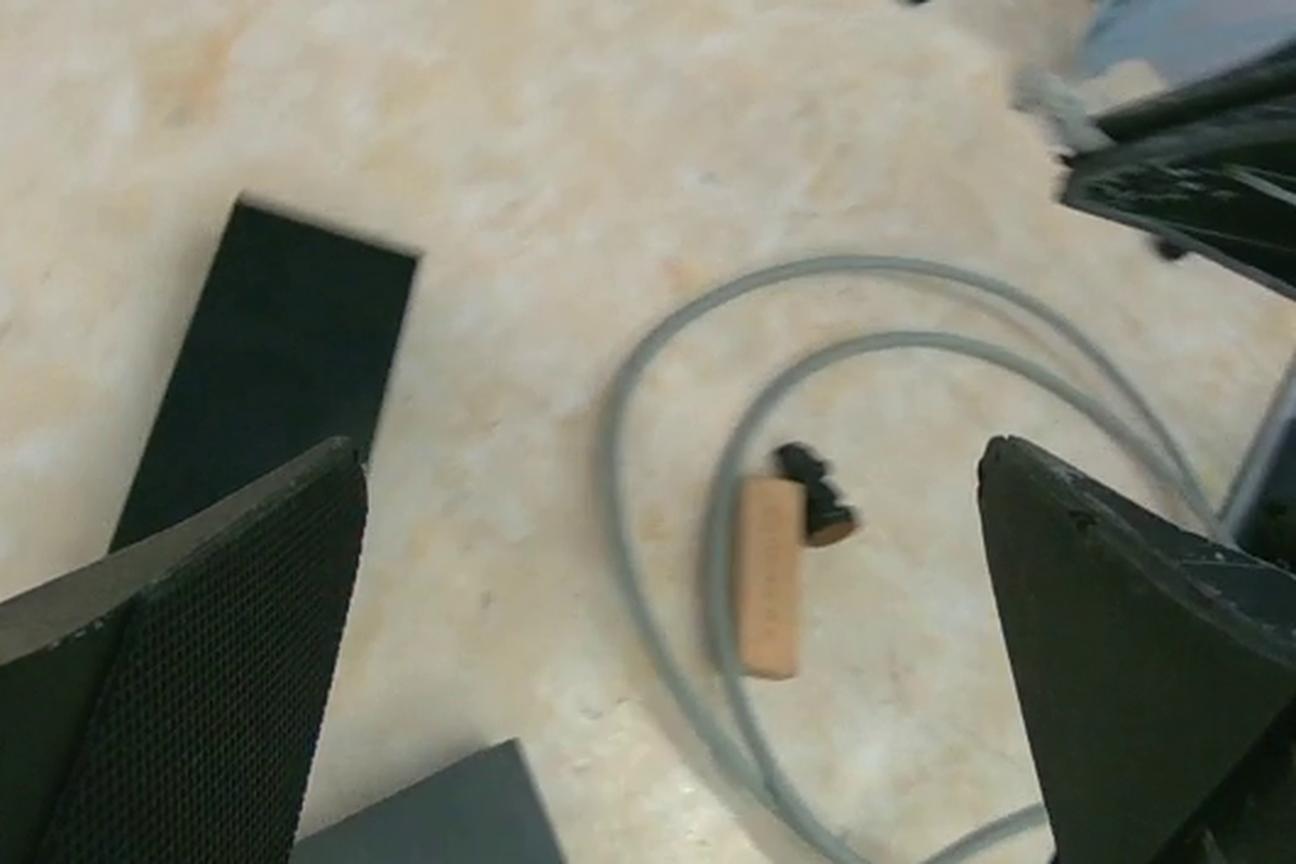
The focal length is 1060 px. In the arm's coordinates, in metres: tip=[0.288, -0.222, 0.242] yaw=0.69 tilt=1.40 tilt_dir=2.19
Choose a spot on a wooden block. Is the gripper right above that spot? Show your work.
Wooden block: at (767, 499)
Where the gripper would land: (372, 713)
Error right in the picture ≈ 0.140 m
Error up in the picture ≈ 0.089 m
Picture right, in the arm's axes = (cos(yaw), sin(yaw)) = (cos(0.69), sin(0.69)) = (0.771, 0.637)
Picture up, in the arm's axes = (-sin(yaw), cos(yaw)) = (-0.637, 0.771)
Move = error right × picture right + error up × picture up = 0.140 × (0.771, 0.637) + 0.089 × (-0.637, 0.771) = (0.051, 0.158) m
Goal = tip + move = (0.288, -0.222) + (0.051, 0.158) = (0.339, -0.064) m
Distance to move = √(0.051² + 0.158²) = 0.166 m
Lined up (within 0.02 m)? 0.166 ≥ 0.02, so no
